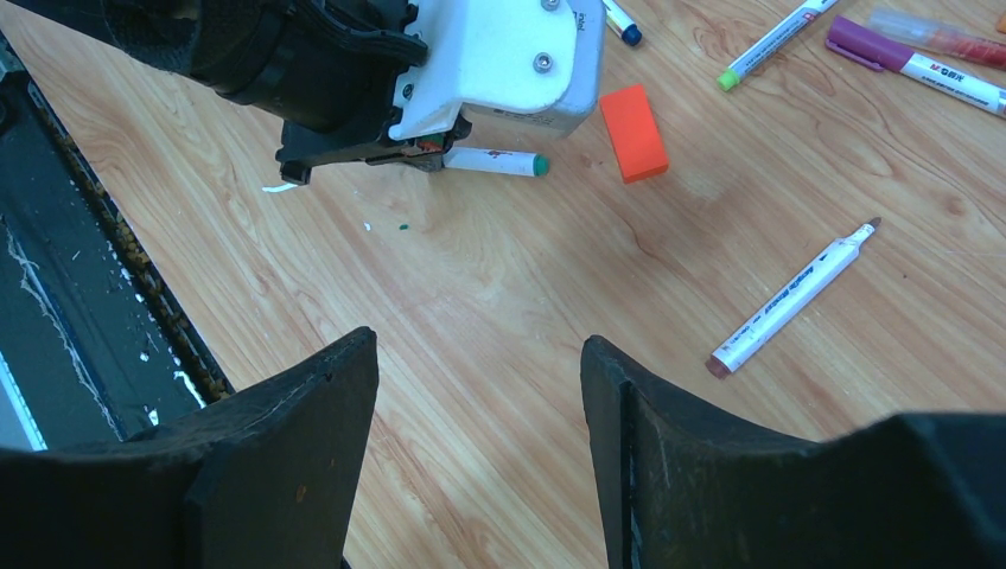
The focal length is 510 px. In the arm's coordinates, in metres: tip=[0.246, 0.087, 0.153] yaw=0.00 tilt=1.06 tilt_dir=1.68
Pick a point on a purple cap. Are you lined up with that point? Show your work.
Purple cap: pixel (857, 42)
Going straight down, the gripper lands at: (539, 355)
Gap right in the picture ≈ 0.171 m
Gap up in the picture ≈ 0.157 m
Picture right, in the arm's axes = (cos(yaw), sin(yaw)) = (cos(0.00), sin(0.00)) = (1.000, 0.000)
Picture up, in the arm's axes = (-sin(yaw), cos(yaw)) = (0.000, 1.000)
Move = gap right · picture right + gap up · picture up = 0.171 · (1.000, 0.000) + 0.157 · (0.000, 1.000) = (0.171, 0.157) m
New position = tip + move = (0.246, 0.087) + (0.171, 0.157) = (0.417, 0.244) m
Distance to move = √(0.171² + 0.157²) = 0.232 m
Lined up (within 0.02 m)? 0.232 ≥ 0.02, so no
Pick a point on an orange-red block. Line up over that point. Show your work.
Orange-red block: pixel (634, 133)
Going straight down, the gripper lands at: (539, 355)
Gap right in the picture ≈ 0.057 m
Gap up in the picture ≈ 0.119 m
Picture right, in the arm's axes = (cos(yaw), sin(yaw)) = (cos(0.00), sin(0.00)) = (1.000, 0.000)
Picture up, in the arm's axes = (-sin(yaw), cos(yaw)) = (0.000, 1.000)
Move = gap right · picture right + gap up · picture up = 0.057 · (1.000, 0.000) + 0.119 · (0.000, 1.000) = (0.057, 0.119) m
New position = tip + move = (0.246, 0.087) + (0.057, 0.119) = (0.303, 0.206) m
Distance to move = √(0.057² + 0.119²) = 0.132 m
Lined up to begin with (within 0.02 m)? 0.132 ≥ 0.02, so no
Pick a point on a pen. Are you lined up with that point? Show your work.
Pen: pixel (836, 257)
Going straight down, the gripper lands at: (539, 355)
Gap right in the picture ≈ 0.150 m
Gap up in the picture ≈ 0.045 m
Picture right, in the arm's axes = (cos(yaw), sin(yaw)) = (cos(0.00), sin(0.00)) = (1.000, 0.000)
Picture up, in the arm's axes = (-sin(yaw), cos(yaw)) = (0.000, 1.000)
Move = gap right · picture right + gap up · picture up = 0.150 · (1.000, 0.000) + 0.045 · (0.000, 1.000) = (0.150, 0.045) m
New position = tip + move = (0.246, 0.087) + (0.150, 0.045) = (0.396, 0.132) m
Distance to move = √(0.150² + 0.045²) = 0.157 m
Lined up (within 0.02 m)? 0.157 ≥ 0.02, so no
